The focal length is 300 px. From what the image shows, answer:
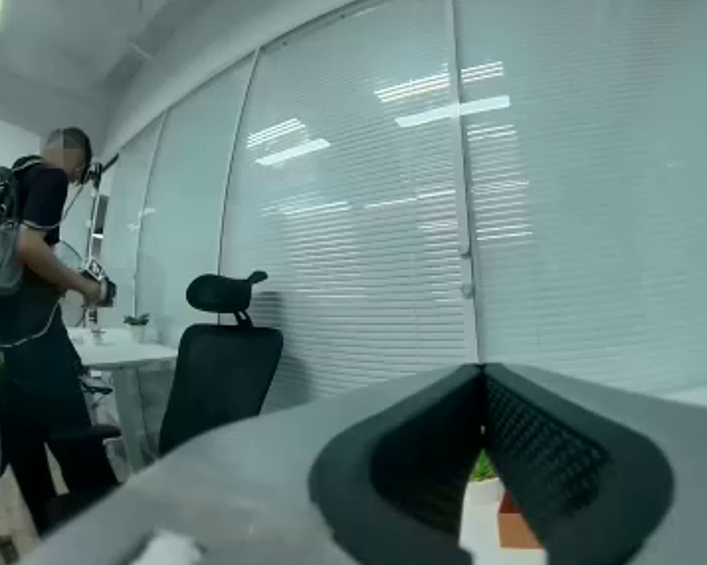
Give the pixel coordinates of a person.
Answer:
(18,272)

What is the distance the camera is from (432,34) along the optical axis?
74.3 cm

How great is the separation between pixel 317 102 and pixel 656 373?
4.482 feet

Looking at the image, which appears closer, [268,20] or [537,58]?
[537,58]

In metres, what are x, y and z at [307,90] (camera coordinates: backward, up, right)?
(-1.053, 0.720, -0.223)

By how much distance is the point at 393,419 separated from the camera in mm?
77

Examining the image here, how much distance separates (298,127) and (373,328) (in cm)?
77.5

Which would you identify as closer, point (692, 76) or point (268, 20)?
point (692, 76)

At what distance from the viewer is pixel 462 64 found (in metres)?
0.696

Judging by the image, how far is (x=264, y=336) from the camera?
0.984 metres

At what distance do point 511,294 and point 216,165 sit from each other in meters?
1.386

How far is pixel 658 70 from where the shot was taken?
1.202 feet

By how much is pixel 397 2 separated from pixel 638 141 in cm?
99.4

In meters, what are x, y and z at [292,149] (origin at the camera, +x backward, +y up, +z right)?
(-1.092, 0.479, -0.252)

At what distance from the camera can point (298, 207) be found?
107.5cm

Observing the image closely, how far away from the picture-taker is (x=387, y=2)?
842 mm

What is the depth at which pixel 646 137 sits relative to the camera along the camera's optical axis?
0.429m

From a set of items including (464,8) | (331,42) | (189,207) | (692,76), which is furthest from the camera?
(189,207)
